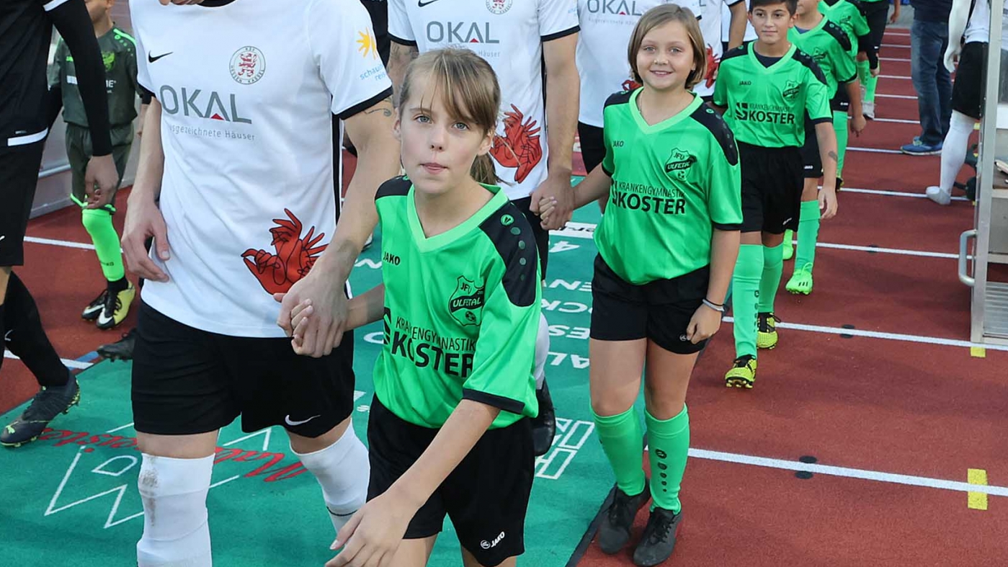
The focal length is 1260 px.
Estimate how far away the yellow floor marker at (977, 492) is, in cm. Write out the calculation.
Edges: (978, 468), (978, 510)
Physical span parallel to the image plane ≈ 16.9 cm
Span in pixels = 510 − 468 = 42 px
Distance from the camera = focal length × physical span / span in pixels = 1260 × 16.9 / 42 = 507.0 cm
